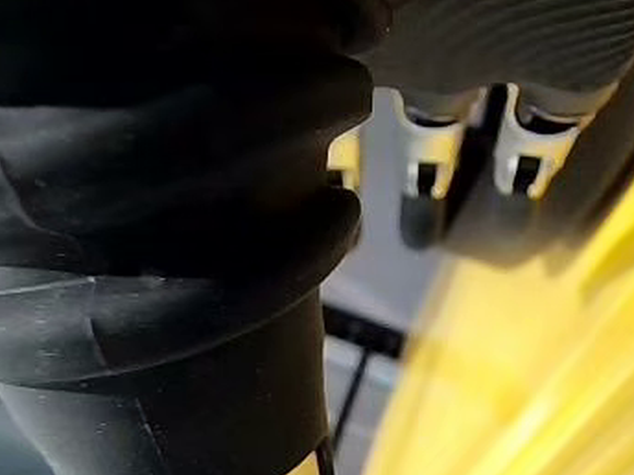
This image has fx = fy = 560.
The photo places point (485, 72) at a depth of 9.1 cm.
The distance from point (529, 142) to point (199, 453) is 10.3 cm.
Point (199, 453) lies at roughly 7.4 cm from the camera.
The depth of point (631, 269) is 10.2 cm.
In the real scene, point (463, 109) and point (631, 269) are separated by 5.1 cm, point to point.
